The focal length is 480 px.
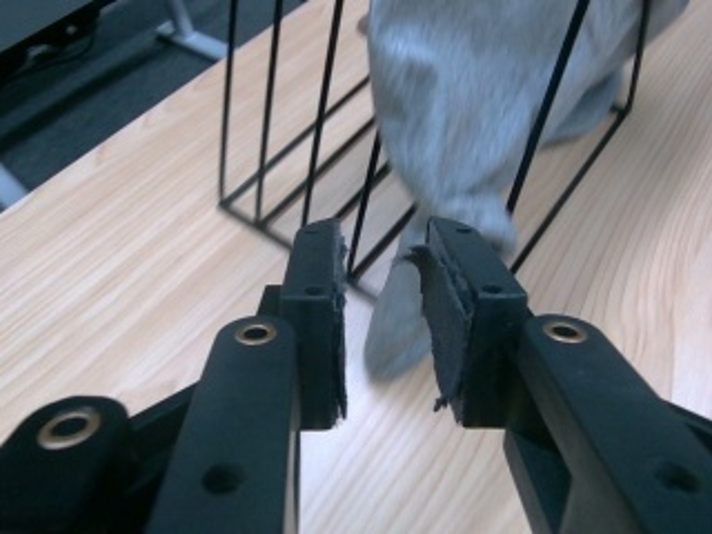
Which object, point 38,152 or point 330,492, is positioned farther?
point 38,152

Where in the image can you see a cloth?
(479,101)

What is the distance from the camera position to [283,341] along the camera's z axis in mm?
74

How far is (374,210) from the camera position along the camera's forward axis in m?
0.269

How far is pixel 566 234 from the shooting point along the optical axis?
0.810ft

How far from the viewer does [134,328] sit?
240mm

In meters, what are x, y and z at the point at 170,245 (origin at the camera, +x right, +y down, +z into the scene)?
(-0.104, -0.012, 0.269)

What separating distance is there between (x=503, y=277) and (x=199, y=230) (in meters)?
0.223

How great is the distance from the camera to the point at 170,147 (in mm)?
319

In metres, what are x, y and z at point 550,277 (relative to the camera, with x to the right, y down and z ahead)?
(0.094, 0.005, 0.233)

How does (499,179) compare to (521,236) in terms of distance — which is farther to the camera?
(521,236)

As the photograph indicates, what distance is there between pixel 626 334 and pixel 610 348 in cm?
16.2

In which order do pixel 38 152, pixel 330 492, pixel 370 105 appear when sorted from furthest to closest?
pixel 38 152 > pixel 370 105 > pixel 330 492

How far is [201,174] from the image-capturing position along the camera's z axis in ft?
0.987

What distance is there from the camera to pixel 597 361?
6.9cm

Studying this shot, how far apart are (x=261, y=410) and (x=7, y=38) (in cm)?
165.2

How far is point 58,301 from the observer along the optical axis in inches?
10.02

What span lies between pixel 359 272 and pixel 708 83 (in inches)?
10.02
